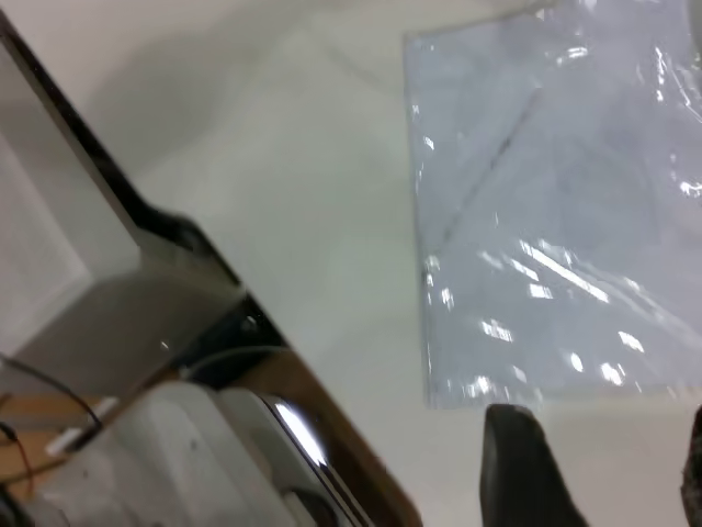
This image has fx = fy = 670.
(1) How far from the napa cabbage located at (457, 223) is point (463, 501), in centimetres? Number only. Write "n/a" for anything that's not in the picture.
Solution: n/a
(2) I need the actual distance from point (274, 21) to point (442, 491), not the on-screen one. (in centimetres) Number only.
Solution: 42.1
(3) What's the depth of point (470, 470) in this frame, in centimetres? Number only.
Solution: 48.3
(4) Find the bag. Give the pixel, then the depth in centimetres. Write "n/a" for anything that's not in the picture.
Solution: (548, 198), 49.2 cm
